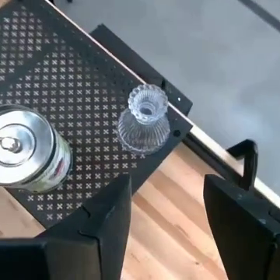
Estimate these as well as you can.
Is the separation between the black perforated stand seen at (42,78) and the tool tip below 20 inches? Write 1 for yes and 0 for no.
1
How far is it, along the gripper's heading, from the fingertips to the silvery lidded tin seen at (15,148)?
4.2 inches
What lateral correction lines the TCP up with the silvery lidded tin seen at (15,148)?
left by 5.0 inches
